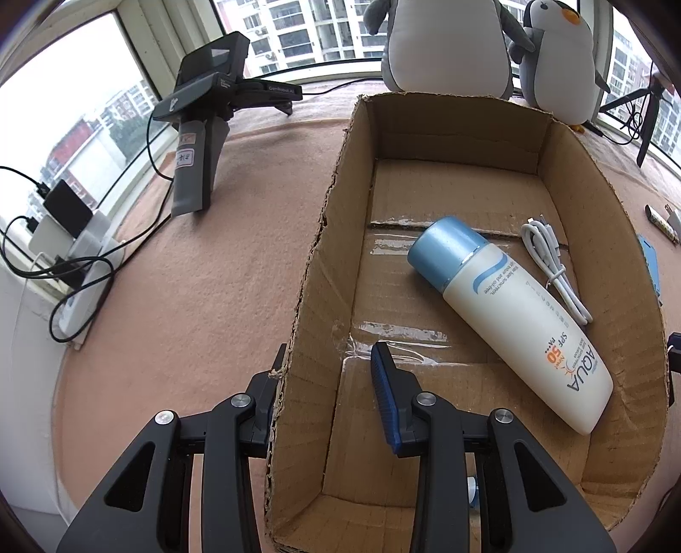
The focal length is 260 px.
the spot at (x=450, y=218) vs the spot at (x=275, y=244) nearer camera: The spot at (x=450, y=218).
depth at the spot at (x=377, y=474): 10.0cm.
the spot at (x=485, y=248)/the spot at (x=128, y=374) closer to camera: The spot at (x=485, y=248).
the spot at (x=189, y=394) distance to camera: 14.2cm.
